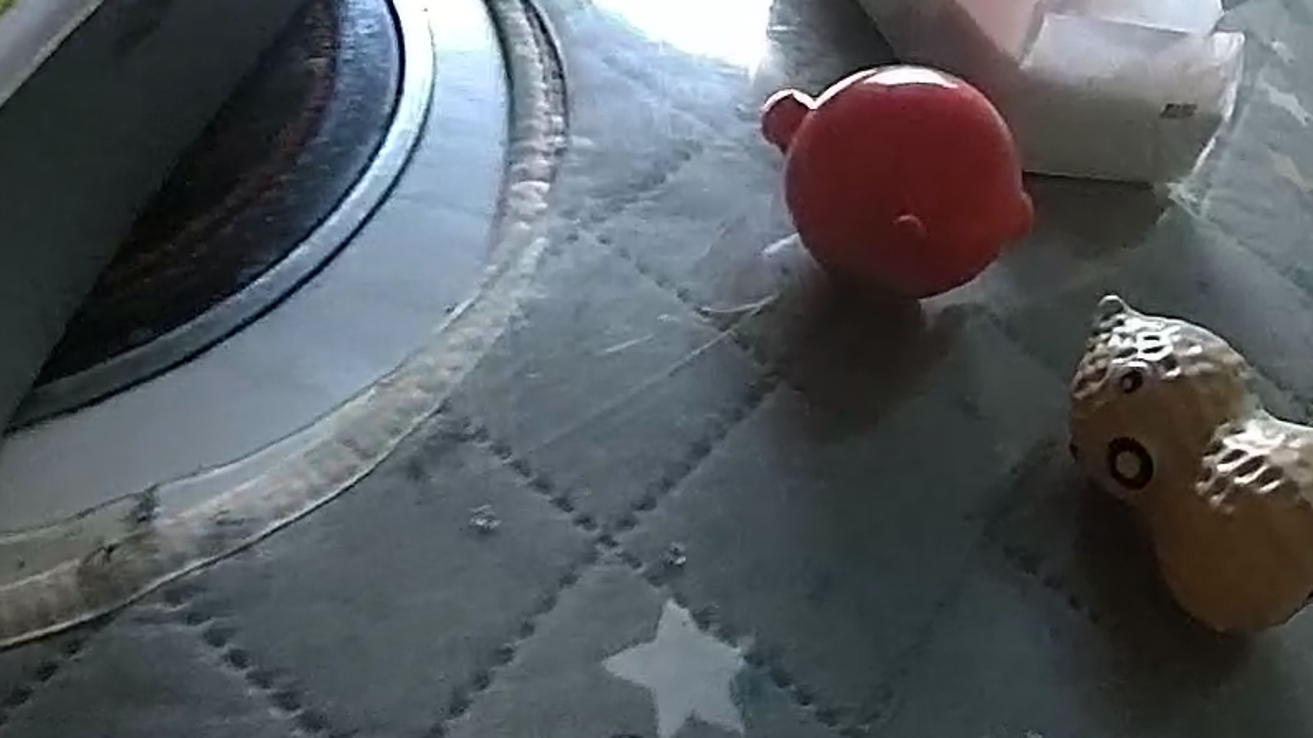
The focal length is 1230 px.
<question>If you scanned the image starting at its left edge, which would you reach last, the red round toy at (899,182) or the tan peanut-shaped toy at (1221,463)?</question>
<answer>the tan peanut-shaped toy</answer>
<question>Suppose I rotate this shot 90° clockwise to make it portrait. Will the tan peanut-shaped toy at (1221,463) sit higher or lower in the frame than the red round toy at (899,182)?</question>
<answer>lower</answer>
<question>If each object's y is its pixel distance from the top edge of the image, which is nearer zero, the tan peanut-shaped toy at (1221,463) or the red round toy at (899,182)?</question>
<answer>the red round toy</answer>
